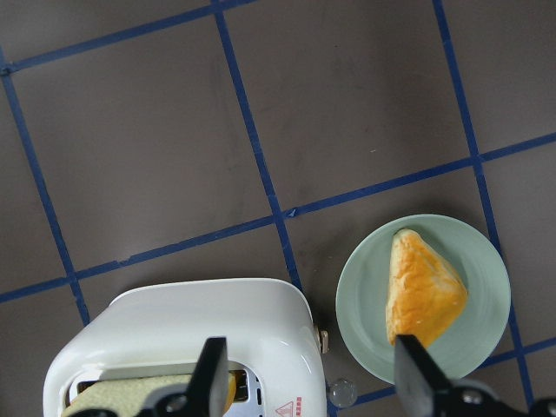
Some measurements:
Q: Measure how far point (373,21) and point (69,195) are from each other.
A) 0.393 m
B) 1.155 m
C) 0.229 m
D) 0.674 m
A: A
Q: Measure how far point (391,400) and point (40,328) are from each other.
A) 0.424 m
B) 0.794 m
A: A
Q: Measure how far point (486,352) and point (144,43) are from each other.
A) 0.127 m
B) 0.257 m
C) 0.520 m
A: C
